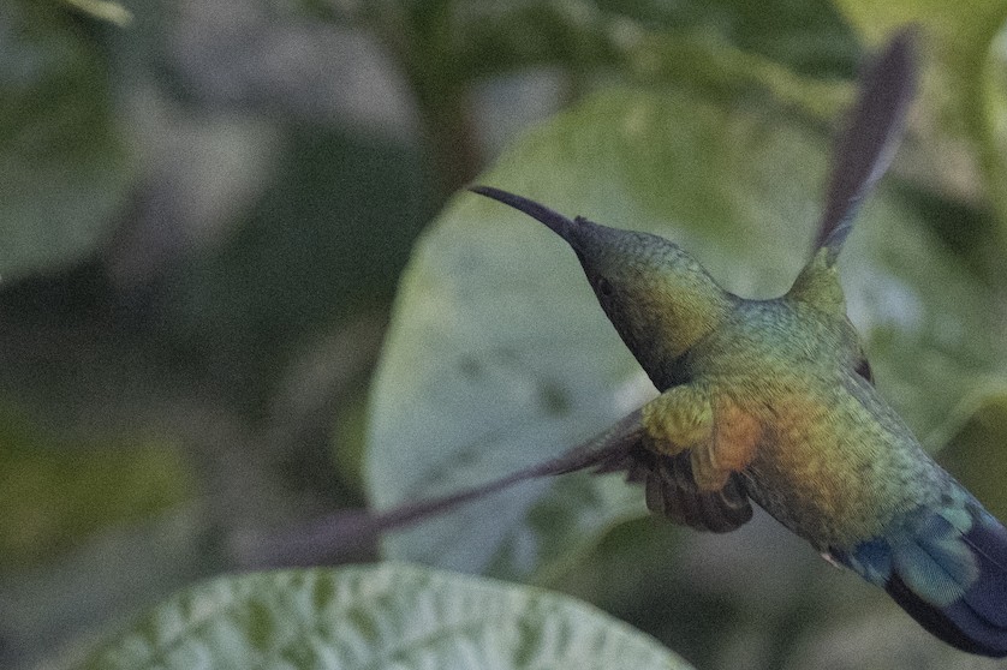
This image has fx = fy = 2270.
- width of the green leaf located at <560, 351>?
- About 0.083m.
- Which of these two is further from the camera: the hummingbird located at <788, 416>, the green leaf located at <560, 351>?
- The green leaf.
